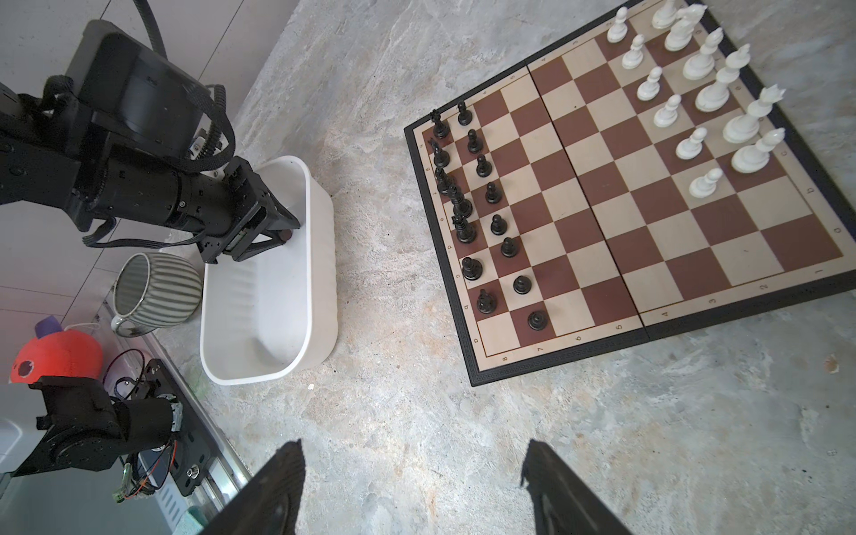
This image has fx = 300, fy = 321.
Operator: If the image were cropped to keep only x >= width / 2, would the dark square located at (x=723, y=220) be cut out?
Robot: No
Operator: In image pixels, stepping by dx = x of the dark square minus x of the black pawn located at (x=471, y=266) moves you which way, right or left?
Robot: Right
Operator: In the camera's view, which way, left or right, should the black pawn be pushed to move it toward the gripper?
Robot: Left
